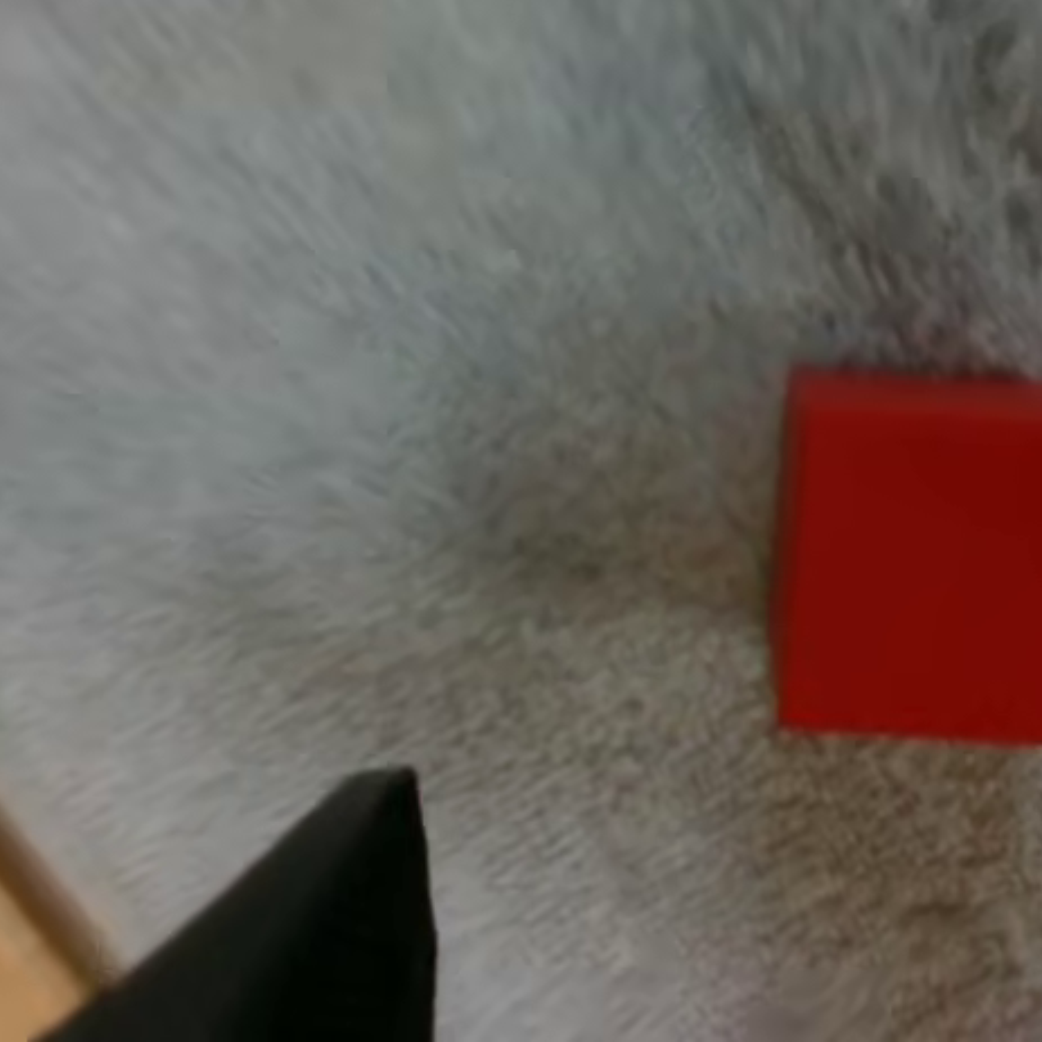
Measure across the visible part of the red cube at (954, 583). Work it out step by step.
Physical size: about 4.4 cm
Edges: (944, 736), (968, 382)
Size in the image = sqrt((968 - 944)^2 + (736 - 382)^2) = 355 px
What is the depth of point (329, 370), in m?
0.18
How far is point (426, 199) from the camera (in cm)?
18.0
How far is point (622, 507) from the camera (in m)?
0.19
